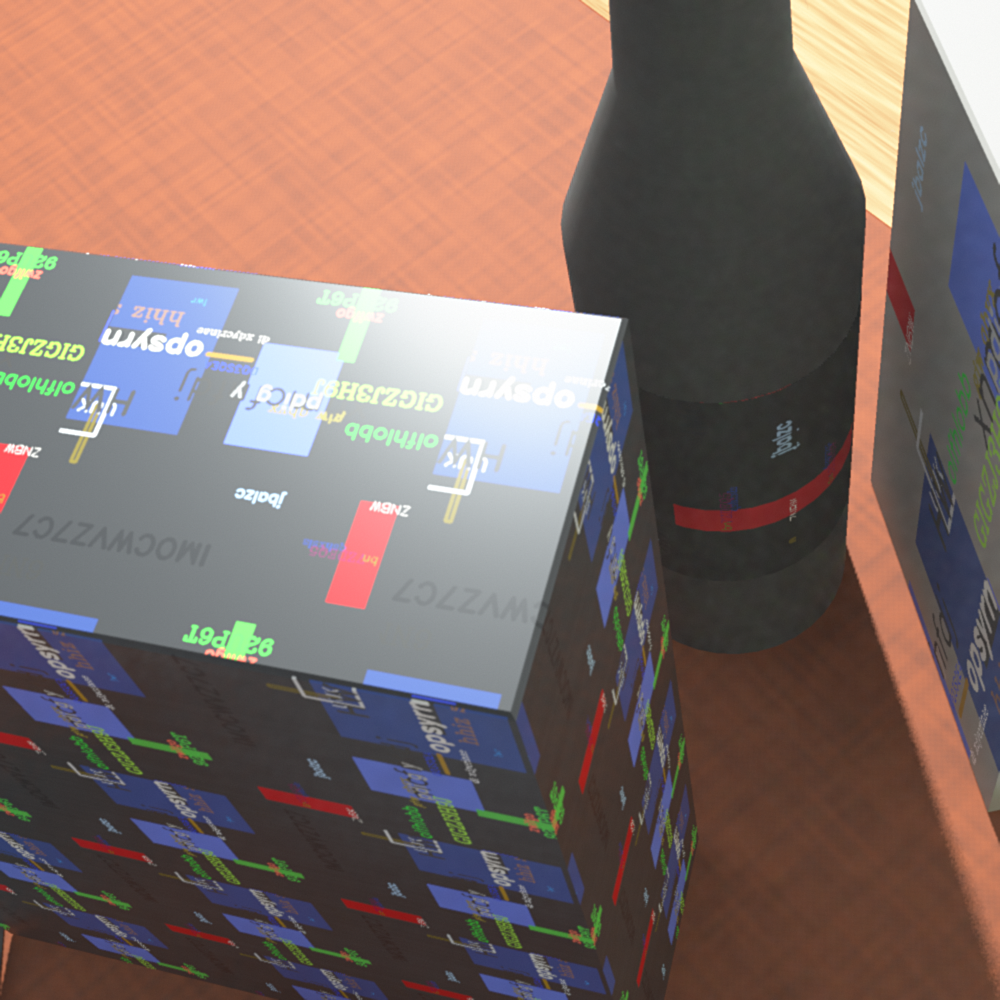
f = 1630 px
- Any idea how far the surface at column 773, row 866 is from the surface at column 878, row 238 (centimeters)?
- 19.7 cm
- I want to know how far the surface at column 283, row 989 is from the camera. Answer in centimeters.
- 38.0 cm
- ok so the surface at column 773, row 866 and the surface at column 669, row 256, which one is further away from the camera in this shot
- The surface at column 773, row 866
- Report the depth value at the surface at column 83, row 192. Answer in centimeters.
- 54.6 cm
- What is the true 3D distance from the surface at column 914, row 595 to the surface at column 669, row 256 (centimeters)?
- 15.8 cm
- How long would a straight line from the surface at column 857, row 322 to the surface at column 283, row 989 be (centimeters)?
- 20.0 cm
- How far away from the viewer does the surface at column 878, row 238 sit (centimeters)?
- 48.6 cm
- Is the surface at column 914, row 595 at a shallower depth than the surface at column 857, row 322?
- Nope
